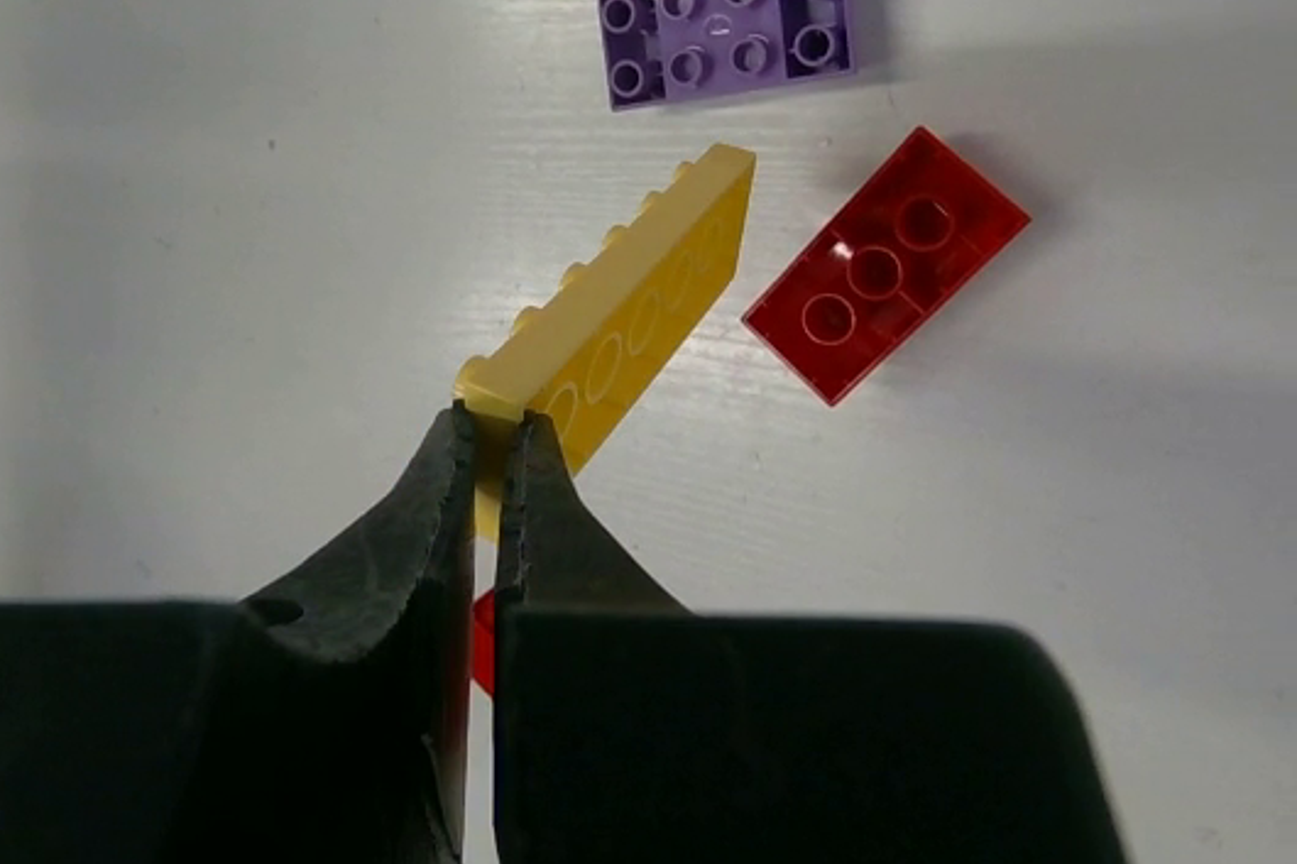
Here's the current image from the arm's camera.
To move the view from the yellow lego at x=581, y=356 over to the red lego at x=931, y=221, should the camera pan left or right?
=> Right.
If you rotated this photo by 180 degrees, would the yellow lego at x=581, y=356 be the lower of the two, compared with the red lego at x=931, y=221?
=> No.
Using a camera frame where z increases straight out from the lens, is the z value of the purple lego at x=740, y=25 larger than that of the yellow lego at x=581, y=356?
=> Yes.
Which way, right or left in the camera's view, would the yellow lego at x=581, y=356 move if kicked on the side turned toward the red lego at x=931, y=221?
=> Left.
